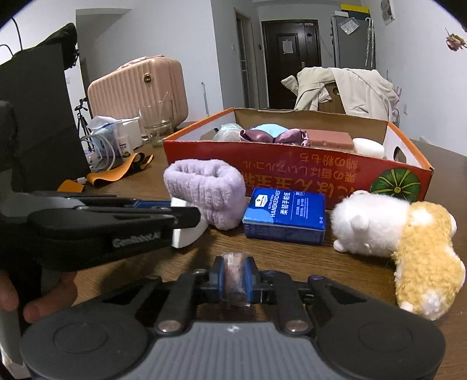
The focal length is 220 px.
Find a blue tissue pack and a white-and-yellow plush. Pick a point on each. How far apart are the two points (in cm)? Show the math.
Blue tissue pack: pixel (284, 215), depth ≈ 19.0 cm
White-and-yellow plush: pixel (385, 226), depth ≈ 13.9 cm
Difference in the image plane ≈ 7.3 cm
Depth difference = 19.0 − 13.9 = 5.1 cm
Straight-line distance = √(difference in the image plane² + depth difference²) = √(7.3² + 5.1²) = 8.9 cm
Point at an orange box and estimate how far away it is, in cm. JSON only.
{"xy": [333, 173], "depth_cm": 20.1}
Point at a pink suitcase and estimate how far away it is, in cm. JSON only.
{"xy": [141, 82], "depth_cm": 48.0}
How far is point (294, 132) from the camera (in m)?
0.289
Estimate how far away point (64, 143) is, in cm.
32.5
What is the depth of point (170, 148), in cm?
27.0
